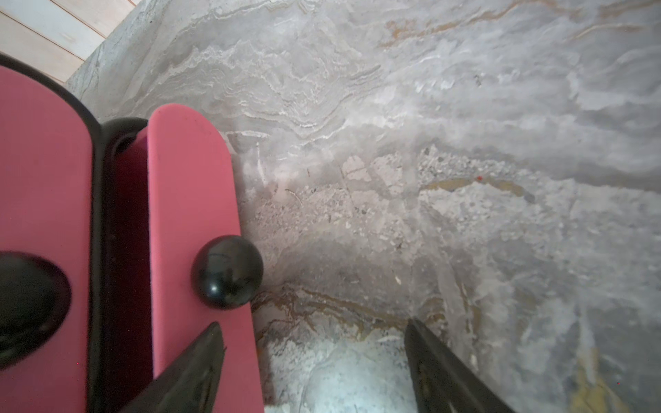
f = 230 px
fingertip-to-drawer at (193,179) distance - 9.2 cm.
